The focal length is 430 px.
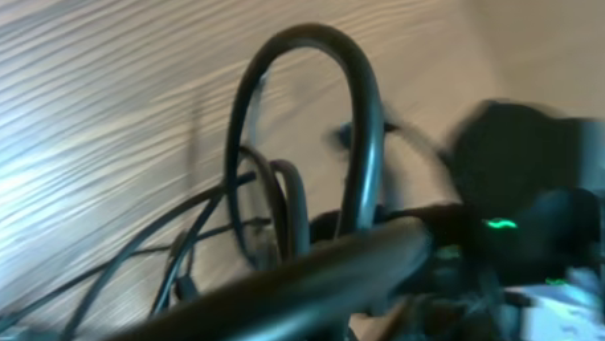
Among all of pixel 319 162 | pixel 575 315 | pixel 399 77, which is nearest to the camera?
pixel 575 315

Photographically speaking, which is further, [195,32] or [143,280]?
[195,32]

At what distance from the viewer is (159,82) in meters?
0.409

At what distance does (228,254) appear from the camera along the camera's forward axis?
41.9 cm

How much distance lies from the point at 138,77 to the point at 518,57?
74.8 cm

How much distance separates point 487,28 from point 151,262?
0.788 m

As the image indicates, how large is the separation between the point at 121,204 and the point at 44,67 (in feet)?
0.403

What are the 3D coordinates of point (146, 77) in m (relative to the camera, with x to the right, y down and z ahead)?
(-0.142, -0.084, 0.403)

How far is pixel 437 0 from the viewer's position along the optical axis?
30.55 inches

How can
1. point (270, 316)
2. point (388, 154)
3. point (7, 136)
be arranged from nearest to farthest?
point (270, 316)
point (7, 136)
point (388, 154)

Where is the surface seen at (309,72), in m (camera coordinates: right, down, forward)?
(0.009, -0.120, 0.535)

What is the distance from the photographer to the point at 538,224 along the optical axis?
0.193m

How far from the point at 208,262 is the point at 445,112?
49.4cm

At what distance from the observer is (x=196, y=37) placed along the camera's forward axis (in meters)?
0.445

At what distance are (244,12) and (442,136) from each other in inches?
15.09

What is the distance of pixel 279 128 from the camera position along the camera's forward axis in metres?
0.490

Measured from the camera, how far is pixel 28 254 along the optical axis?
0.317 meters

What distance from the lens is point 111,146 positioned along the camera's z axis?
37.0cm

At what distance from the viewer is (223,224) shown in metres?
0.421

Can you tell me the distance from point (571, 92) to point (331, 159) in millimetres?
580

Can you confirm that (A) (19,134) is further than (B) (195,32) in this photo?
No

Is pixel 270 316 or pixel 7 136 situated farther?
pixel 7 136

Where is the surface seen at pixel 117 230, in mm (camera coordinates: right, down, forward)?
(-153, 49, 359)
